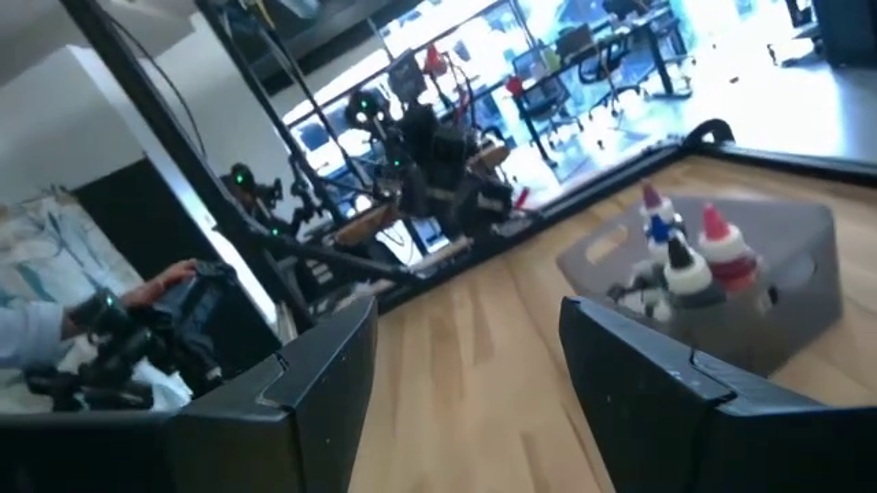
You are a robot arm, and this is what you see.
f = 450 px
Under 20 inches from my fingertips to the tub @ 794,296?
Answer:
Yes
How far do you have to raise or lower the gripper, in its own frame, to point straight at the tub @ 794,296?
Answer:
3.3 inches down
